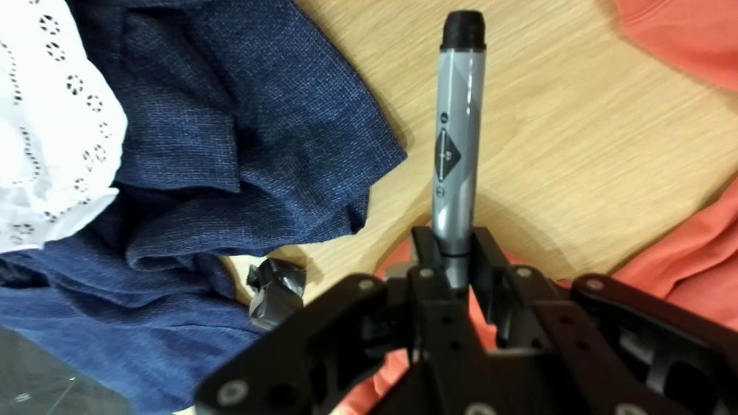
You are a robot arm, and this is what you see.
Point (x=369, y=215) and the marker near (x=459, y=132) are 27.0 cm apart.
The distance from the camera to point (x=358, y=270) is 43.8 cm.
Measured from the camera, the marker near (x=459, y=132) is 14.0 cm away.
For point (x=15, y=119) versus point (x=53, y=348), the deeper object is point (x=53, y=348).
